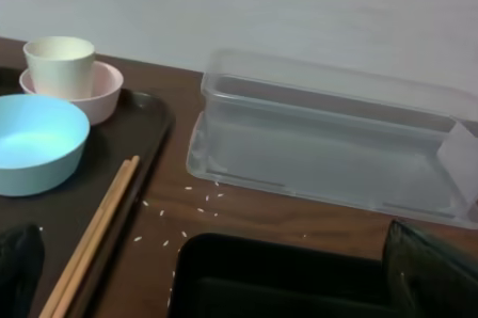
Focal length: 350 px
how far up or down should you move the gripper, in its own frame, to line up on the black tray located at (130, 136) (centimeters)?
11.4 cm down

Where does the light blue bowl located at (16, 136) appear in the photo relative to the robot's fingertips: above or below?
above

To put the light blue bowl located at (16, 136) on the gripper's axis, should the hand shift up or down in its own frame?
down

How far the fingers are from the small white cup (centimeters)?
33.5 cm

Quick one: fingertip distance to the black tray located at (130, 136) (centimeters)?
33.5 cm

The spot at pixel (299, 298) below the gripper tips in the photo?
yes

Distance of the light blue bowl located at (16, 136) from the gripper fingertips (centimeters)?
33.1 cm

